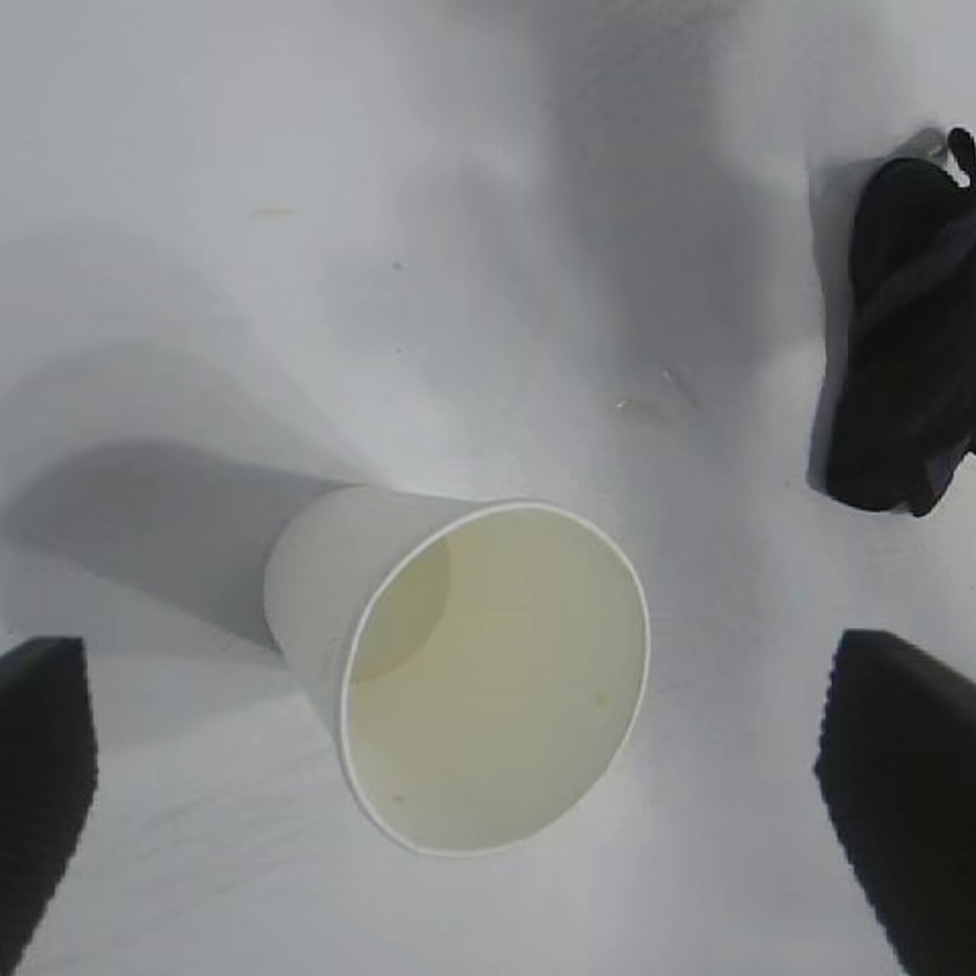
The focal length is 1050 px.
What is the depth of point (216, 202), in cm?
23.7
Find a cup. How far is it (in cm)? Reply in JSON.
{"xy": [464, 641], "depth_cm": 26.4}
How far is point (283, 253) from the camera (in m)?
0.246
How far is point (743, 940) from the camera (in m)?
0.351
